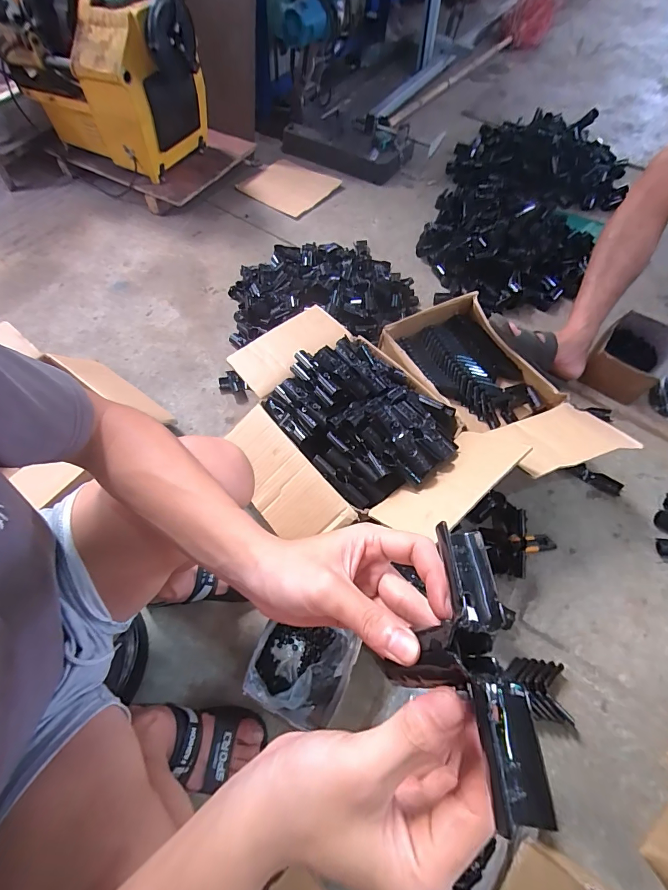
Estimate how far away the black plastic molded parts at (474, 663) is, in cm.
21.5
